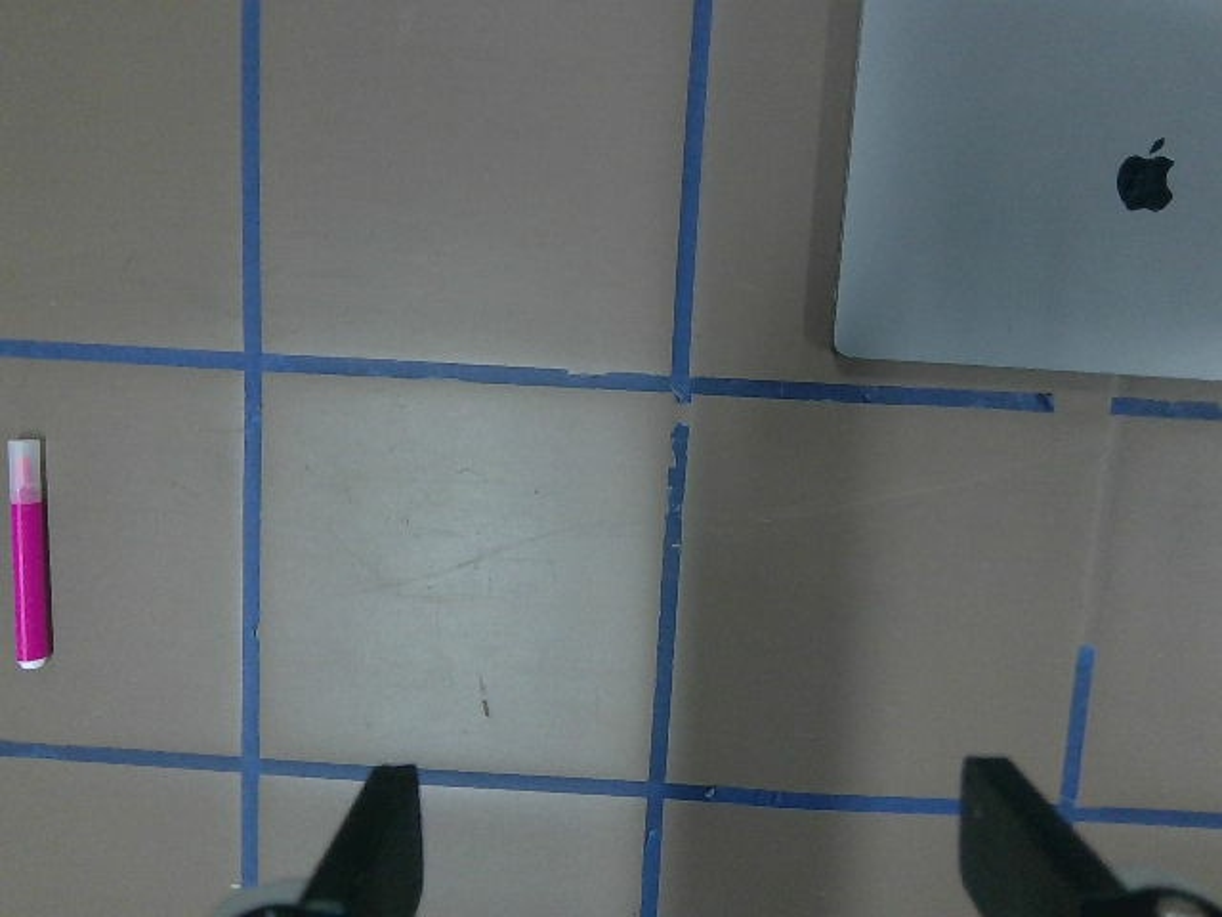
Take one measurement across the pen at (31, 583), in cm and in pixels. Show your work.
Real size ≈ 13.1 cm
Endpoints: (26, 438), (34, 667)
Size in the image = √((34 − 26)² + (667 − 438)²) = 229 px
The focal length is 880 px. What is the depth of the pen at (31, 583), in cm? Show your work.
Distance = focal length × real size / size in the image = 880 × 13.1 / 229 = 50.3 cm
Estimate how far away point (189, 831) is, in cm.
52.4
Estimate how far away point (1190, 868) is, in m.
0.52
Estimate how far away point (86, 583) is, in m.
0.50
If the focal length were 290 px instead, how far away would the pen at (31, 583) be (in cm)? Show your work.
Distance = focal length × real size / size in the image = 290 × 13.1 / 229 = 16.6 cm
